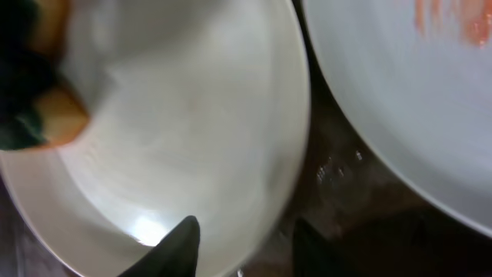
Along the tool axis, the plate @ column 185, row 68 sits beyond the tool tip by 5.8 cm.
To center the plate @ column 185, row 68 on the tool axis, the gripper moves 3.0 cm to the left and 5.0 cm up.
